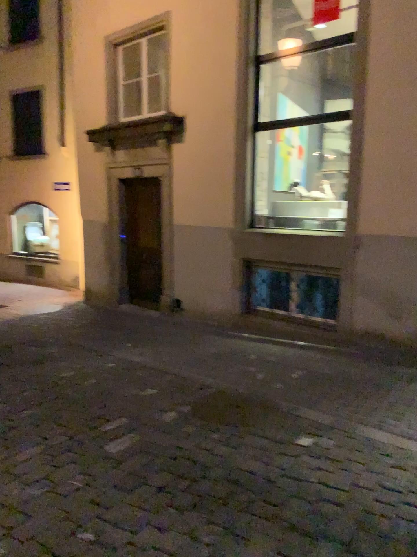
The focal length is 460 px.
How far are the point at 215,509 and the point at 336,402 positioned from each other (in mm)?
1764

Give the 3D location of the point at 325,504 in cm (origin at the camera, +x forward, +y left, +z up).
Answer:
(234, -60, -118)

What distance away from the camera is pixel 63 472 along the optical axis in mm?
2717

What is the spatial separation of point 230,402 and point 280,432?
0.68 metres

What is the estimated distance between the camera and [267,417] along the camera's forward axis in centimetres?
350

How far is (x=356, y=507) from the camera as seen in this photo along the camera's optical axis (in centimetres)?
232

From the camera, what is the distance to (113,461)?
2842 millimetres

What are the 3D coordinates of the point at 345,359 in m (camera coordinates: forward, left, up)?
(4.86, -1.45, -0.91)

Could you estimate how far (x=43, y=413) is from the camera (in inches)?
144

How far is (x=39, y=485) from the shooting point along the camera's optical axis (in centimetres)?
258

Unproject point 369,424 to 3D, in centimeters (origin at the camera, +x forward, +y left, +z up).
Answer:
(335, -117, -110)

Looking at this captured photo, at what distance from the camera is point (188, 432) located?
3256 mm

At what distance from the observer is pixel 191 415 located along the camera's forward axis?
3.57 meters

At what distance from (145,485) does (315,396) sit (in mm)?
1844

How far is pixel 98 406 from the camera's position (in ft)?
12.3
